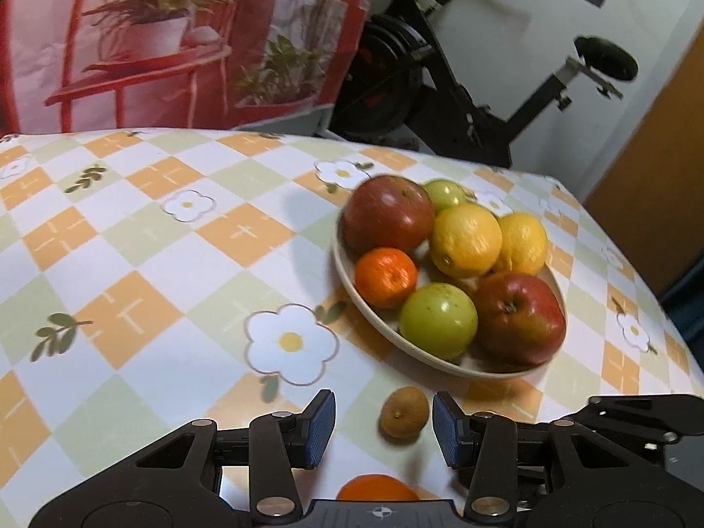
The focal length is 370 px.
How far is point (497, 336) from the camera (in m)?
0.21
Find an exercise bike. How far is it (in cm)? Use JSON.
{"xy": [383, 93], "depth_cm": 113.1}
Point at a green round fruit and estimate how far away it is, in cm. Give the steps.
Location: (437, 318)
Edge pixels: (407, 299), (473, 338)
Size in the image = √((473 − 407)² + (338 − 299)²) = 77 px
Physical size ≈ 4.5 cm
Depth = focal length × physical size ÷ size in the image = 370 × 4.5 ÷ 77 = 21.6 cm
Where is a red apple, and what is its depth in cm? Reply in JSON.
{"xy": [389, 211], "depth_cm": 22.9}
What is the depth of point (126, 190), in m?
0.24
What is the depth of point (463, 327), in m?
0.21
